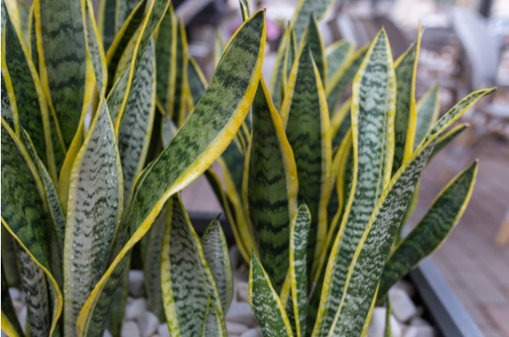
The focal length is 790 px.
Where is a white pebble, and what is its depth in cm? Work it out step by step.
Position in the image: (402, 305)
Endpoints: (392, 289), (410, 318)
Span in the image = √((410 − 392)² + (318 − 289)²) = 34 px
Physical span ≈ 5.1 cm
Depth = focal length × physical span / span in the image = 790 × 5.1 / 34 = 118.5 cm
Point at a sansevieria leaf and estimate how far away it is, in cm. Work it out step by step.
Position in the image: (194, 142)
Endpoints: (77, 328), (263, 13)
Span in the image = √((263 − 77)² + (328 − 13)²) = 366 px
Physical span ≈ 37.0 cm
Depth = focal length × physical span / span in the image = 790 × 37.0 / 366 = 79.9 cm
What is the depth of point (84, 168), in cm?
82.2
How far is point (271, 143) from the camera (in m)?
0.908
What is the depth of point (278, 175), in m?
0.942
